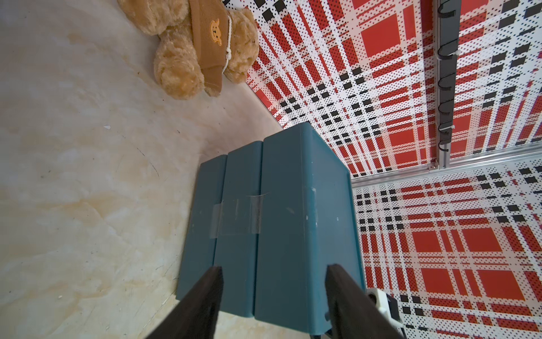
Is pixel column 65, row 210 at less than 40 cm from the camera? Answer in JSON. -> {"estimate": true}
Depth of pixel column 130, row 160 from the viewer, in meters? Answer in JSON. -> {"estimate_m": 0.267}
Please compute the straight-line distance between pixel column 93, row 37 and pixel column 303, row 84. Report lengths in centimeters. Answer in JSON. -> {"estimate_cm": 46.8}
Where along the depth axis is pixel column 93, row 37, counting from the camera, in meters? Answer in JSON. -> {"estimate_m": 0.264}
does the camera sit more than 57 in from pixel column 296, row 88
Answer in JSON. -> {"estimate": false}
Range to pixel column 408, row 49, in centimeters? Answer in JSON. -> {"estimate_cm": 44.7}
